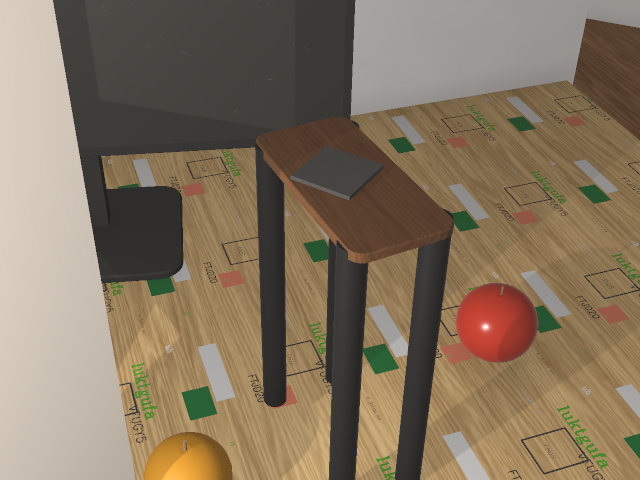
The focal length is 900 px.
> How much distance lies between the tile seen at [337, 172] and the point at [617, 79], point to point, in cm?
262.4
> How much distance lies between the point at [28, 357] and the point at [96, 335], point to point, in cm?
4.4
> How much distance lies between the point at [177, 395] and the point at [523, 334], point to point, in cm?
32.7
